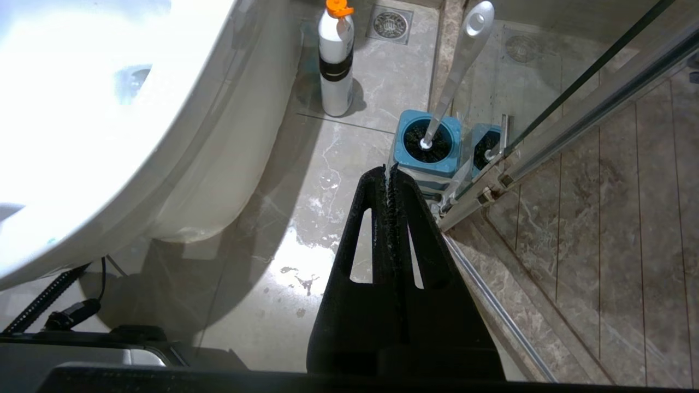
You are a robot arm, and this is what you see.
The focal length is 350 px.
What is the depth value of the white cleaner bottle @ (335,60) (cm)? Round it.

59 centimetres

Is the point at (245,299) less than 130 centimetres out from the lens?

yep

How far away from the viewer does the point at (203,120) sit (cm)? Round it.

36 centimetres

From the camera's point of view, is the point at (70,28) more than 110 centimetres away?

nope

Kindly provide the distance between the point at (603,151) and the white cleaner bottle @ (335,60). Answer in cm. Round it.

61 centimetres

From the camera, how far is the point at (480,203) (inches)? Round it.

18 inches

